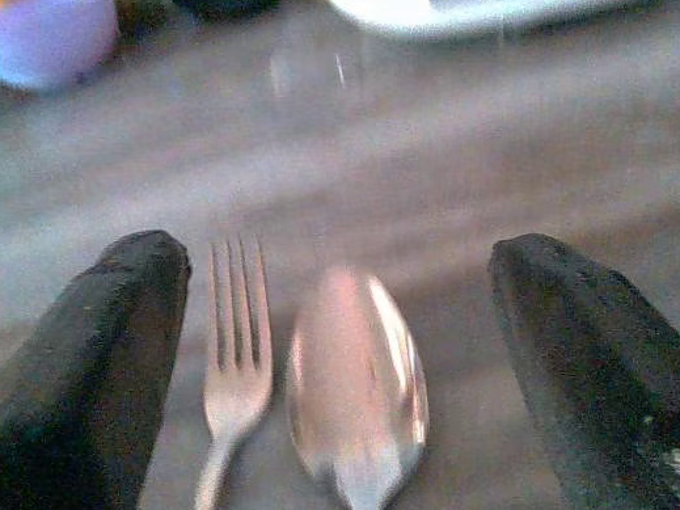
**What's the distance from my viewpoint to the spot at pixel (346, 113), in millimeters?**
297 mm.

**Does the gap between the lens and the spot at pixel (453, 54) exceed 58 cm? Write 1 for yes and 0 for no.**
0

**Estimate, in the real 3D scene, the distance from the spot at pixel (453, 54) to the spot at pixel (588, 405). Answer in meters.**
Best guess: 0.289 m.

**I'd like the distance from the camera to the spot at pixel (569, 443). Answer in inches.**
It's about 3.0 in away.

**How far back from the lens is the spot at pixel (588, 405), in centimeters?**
It's roughly 7.2 cm from the lens.

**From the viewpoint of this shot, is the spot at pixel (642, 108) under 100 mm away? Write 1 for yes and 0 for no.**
0

